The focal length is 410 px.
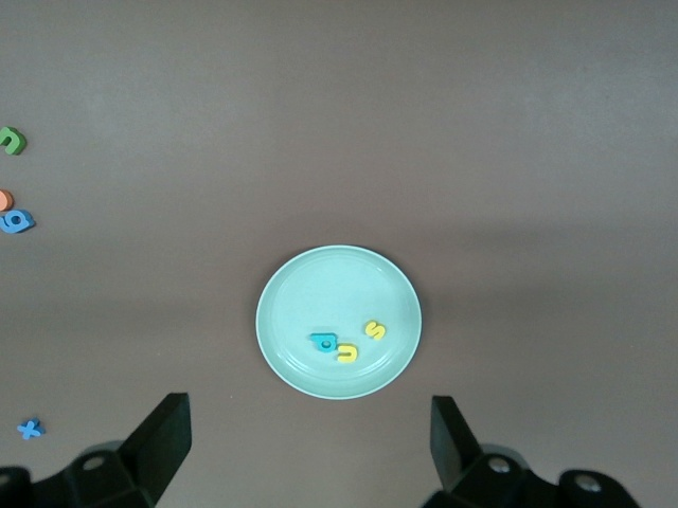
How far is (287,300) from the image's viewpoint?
504 millimetres

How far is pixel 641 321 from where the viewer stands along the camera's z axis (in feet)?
1.699

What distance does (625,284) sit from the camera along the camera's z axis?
0.507m

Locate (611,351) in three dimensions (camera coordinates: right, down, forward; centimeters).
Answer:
(35.1, 12.5, 52.8)

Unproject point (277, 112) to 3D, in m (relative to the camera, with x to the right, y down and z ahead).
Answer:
(-0.072, -0.160, 0.456)

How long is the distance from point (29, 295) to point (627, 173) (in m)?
0.738

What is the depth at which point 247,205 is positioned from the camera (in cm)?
48.0

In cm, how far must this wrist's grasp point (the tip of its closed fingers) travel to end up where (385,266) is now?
32.7

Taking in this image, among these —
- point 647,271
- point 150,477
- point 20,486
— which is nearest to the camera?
point 20,486

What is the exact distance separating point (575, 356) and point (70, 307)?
0.647 m

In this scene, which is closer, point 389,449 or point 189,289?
point 189,289

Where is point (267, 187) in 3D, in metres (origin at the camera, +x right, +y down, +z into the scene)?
(-0.086, -0.079, 0.476)

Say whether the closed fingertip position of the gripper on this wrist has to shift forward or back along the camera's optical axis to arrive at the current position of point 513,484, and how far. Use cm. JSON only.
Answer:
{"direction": "back", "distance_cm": 6.6}

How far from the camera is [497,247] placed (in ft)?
1.624

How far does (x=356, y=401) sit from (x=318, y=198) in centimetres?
27.2

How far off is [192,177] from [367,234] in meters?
0.214

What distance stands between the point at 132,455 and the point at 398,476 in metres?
0.542

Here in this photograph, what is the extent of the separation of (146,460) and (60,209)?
469 millimetres

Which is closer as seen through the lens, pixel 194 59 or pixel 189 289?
pixel 194 59

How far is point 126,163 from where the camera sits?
468mm

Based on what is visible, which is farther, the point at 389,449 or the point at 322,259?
the point at 389,449

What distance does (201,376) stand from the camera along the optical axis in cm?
53.1

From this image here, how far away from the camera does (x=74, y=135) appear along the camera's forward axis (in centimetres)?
46.0

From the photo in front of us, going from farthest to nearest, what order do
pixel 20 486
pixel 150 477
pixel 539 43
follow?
pixel 539 43
pixel 150 477
pixel 20 486

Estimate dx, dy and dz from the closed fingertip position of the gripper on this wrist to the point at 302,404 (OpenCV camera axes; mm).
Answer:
(-41, 138, 379)

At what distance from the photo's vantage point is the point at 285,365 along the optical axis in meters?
0.513

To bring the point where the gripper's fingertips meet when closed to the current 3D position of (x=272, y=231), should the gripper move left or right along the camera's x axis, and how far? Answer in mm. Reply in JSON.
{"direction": "left", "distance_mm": 71}
